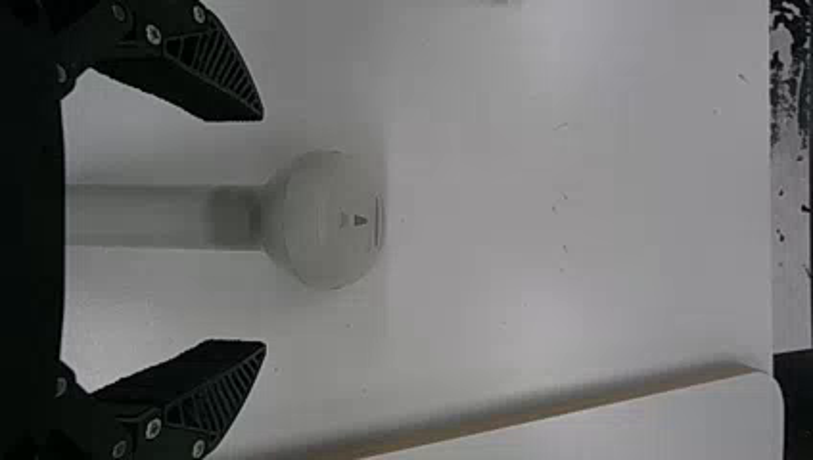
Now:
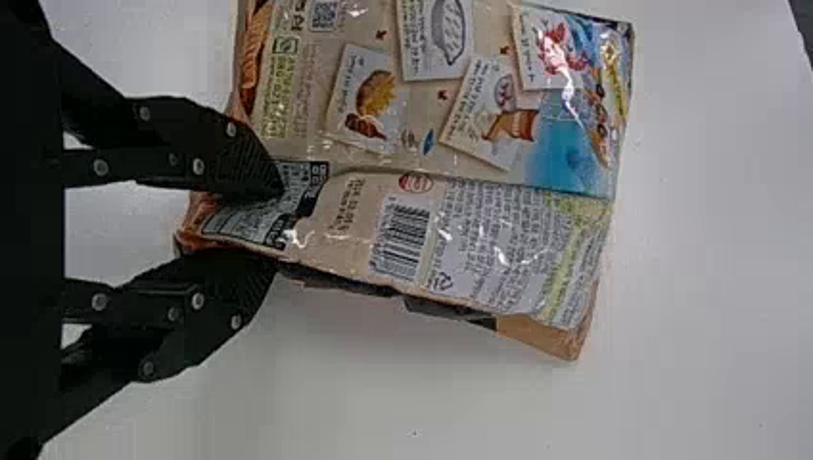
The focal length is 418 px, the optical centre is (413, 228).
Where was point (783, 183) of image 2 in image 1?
out of view
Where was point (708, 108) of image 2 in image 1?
out of view
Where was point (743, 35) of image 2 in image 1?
out of view
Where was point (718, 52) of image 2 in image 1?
out of view
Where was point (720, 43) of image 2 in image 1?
out of view
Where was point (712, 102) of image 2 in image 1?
out of view
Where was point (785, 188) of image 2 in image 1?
out of view
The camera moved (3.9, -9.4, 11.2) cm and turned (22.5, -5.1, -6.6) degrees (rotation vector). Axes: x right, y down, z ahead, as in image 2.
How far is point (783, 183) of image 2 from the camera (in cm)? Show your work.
Same point in image 1: out of view, so can't triangulate
Depth by eye ≈ 30.1 cm
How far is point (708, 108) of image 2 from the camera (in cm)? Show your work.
Same point in image 1: out of view, so can't triangulate
Depth by eye ≈ 30.9 cm
